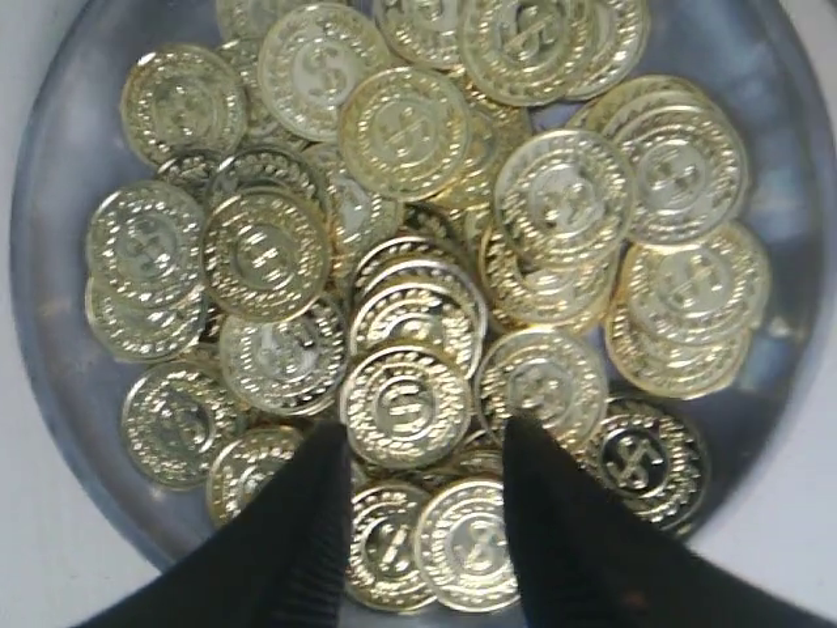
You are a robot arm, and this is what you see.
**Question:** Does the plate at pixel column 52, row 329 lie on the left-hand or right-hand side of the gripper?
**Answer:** Left.

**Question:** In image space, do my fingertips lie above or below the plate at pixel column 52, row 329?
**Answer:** Below.

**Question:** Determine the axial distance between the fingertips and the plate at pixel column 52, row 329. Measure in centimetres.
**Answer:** 5.9 centimetres.

